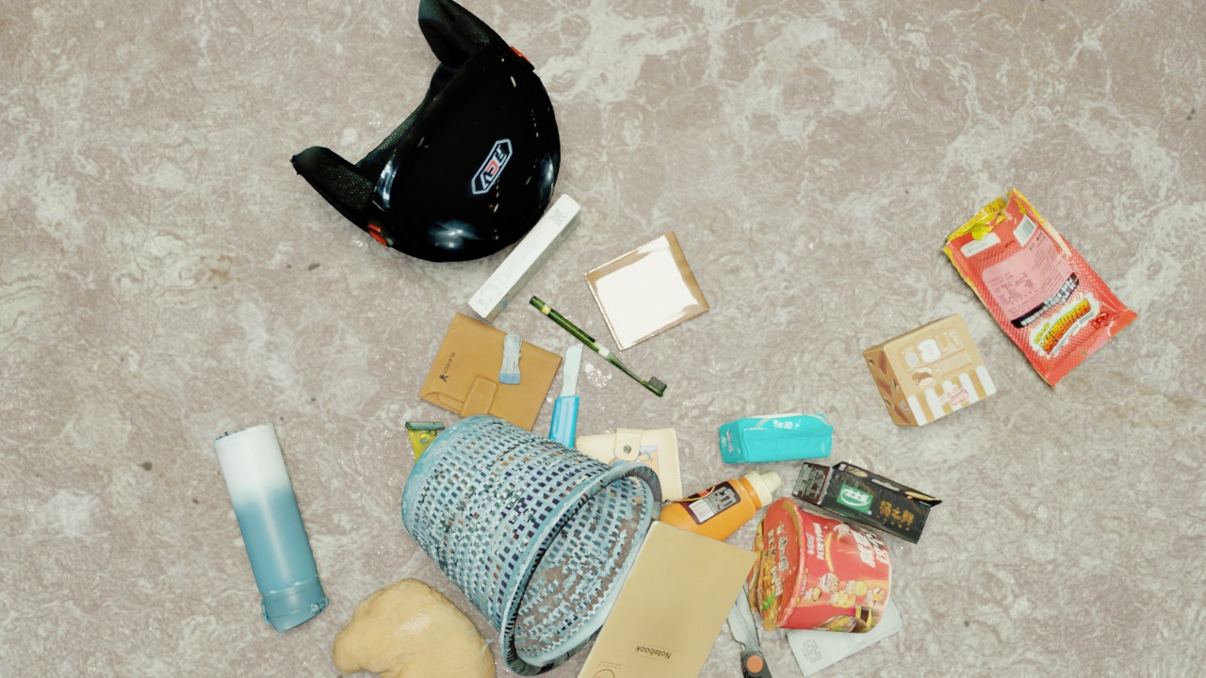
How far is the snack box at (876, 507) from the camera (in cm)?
91.5
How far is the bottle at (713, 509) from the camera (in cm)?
94.6
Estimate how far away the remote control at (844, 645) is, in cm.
95.5
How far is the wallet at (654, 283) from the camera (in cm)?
98.2
